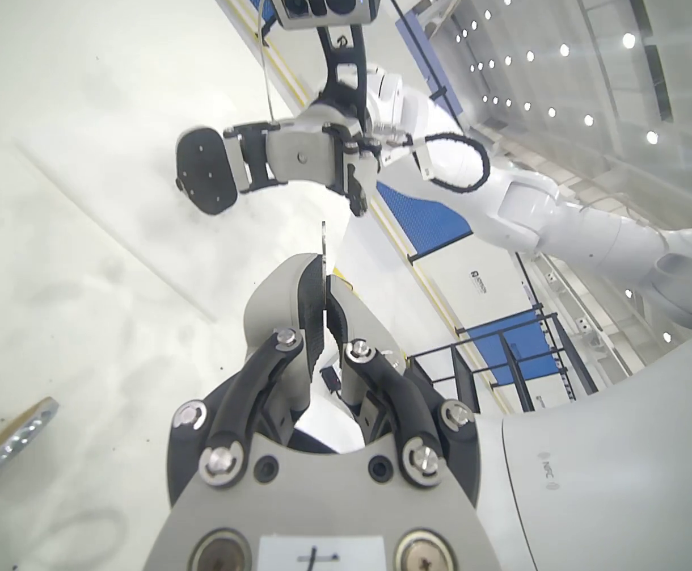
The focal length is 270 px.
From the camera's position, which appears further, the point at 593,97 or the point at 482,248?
the point at 593,97

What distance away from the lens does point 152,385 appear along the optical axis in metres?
0.188

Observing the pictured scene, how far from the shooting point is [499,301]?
410.3 cm

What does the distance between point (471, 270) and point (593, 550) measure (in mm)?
3977

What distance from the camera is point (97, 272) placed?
18.0 centimetres

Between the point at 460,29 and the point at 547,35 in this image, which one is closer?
the point at 547,35

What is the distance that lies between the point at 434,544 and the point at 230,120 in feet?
1.569

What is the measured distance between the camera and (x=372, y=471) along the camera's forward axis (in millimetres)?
62

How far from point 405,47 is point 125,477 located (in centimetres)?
333.8

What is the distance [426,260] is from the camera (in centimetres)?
393.4

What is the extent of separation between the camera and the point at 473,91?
648.9 cm

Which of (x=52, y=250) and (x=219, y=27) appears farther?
(x=219, y=27)

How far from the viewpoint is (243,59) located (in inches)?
19.29

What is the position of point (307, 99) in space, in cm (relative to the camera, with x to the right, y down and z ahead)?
(-41.9, -205.5, 290.1)

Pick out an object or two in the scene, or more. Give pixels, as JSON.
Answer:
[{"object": "padlock", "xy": [19, 436]}, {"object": "key", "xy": [323, 245]}]

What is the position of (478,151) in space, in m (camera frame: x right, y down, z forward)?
(0.115, -0.117, 0.237)

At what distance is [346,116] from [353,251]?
2176 mm

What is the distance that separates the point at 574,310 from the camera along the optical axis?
4.465 m
